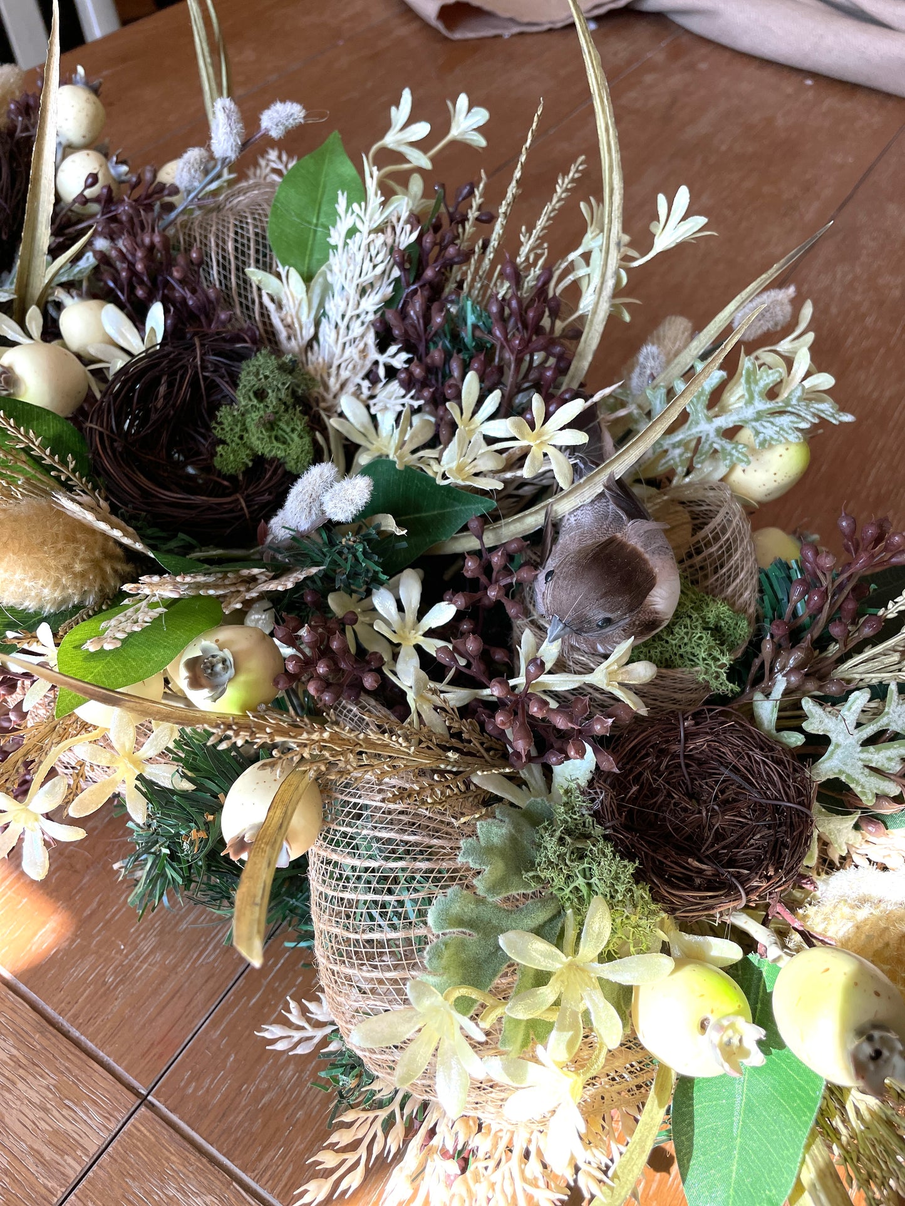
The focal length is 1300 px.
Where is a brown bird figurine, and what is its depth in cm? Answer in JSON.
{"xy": [609, 573], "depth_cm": 45.9}
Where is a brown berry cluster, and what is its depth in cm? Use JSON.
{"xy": [433, 306], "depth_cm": 54.6}
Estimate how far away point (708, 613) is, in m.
0.509
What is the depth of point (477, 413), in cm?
50.2
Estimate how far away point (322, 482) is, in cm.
50.2
